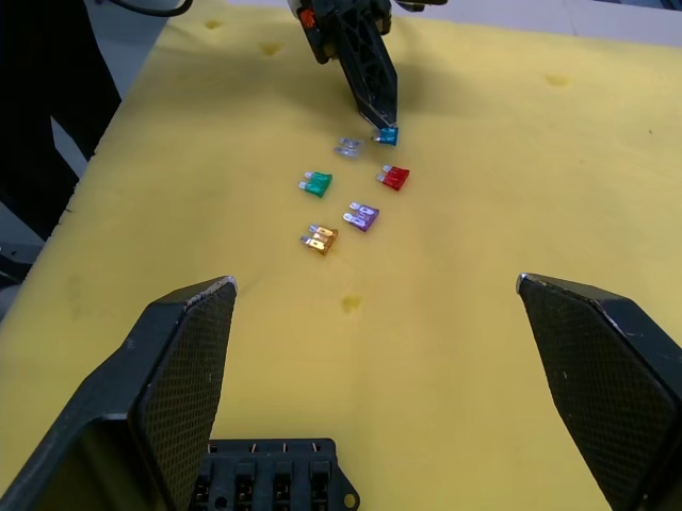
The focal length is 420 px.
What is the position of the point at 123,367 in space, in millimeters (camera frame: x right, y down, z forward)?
(-32, 17, 61)

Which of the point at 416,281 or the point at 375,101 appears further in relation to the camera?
the point at 375,101

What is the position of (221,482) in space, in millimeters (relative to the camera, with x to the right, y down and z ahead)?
(-47, 93, 165)

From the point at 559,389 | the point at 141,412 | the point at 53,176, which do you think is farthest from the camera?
the point at 53,176

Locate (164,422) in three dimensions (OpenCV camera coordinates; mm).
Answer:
(-26, 26, 62)

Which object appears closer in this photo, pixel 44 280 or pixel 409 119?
pixel 44 280

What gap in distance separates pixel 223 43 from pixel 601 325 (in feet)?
1.21

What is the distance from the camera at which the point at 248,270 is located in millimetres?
243

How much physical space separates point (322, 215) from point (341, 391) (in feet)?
0.36

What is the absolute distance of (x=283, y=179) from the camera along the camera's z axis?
0.918 ft

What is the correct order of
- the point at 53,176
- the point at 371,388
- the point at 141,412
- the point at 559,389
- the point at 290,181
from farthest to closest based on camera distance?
the point at 53,176 → the point at 290,181 → the point at 371,388 → the point at 559,389 → the point at 141,412

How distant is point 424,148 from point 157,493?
28.2 centimetres

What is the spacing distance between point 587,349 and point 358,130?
25.9cm

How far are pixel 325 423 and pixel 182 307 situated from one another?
14.9 cm

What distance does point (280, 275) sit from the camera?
24.3 centimetres

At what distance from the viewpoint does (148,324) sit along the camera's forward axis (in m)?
0.07

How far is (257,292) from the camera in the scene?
237 mm

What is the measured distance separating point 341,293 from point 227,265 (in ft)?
0.23

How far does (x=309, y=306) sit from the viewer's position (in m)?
0.23

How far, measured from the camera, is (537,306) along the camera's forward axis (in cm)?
9.5

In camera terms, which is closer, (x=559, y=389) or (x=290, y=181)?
(x=559, y=389)

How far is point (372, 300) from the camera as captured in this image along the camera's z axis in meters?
0.24

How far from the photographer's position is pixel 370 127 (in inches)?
12.23
